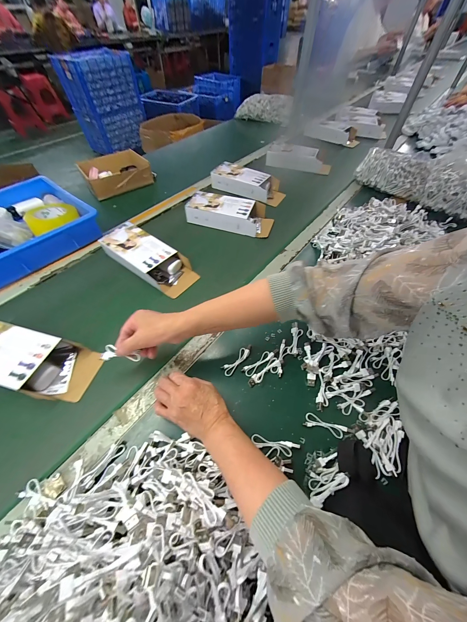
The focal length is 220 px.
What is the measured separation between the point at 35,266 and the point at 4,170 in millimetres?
1876

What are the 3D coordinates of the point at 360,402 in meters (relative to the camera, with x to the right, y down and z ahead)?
(0.220, 0.159, 0.376)

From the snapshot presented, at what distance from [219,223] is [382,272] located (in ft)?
1.697

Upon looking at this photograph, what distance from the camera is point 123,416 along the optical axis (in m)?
0.378

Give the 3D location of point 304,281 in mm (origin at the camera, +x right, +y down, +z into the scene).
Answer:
(100, -40, 313)

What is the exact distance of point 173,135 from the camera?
6.340 ft

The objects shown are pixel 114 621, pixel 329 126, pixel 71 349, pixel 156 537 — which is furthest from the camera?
pixel 329 126

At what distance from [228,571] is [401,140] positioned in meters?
1.604

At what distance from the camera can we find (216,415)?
33.8 centimetres

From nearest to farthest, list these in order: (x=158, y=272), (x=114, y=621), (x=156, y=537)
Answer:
(x=114, y=621) → (x=156, y=537) → (x=158, y=272)

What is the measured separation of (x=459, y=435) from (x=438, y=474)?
0.054 meters

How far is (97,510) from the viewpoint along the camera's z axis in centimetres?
26.6

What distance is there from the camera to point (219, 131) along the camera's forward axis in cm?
115.0

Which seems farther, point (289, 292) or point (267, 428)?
point (267, 428)

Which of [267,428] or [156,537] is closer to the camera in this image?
[156,537]

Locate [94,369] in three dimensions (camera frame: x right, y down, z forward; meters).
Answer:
(-0.270, 0.116, 0.440)

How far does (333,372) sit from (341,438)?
0.352 ft

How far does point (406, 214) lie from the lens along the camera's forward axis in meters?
0.576

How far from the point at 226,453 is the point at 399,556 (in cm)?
17.9

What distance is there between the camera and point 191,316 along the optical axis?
332mm

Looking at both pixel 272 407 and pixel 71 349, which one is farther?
pixel 71 349

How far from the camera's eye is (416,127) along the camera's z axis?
42.56 inches

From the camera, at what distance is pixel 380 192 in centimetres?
78.7
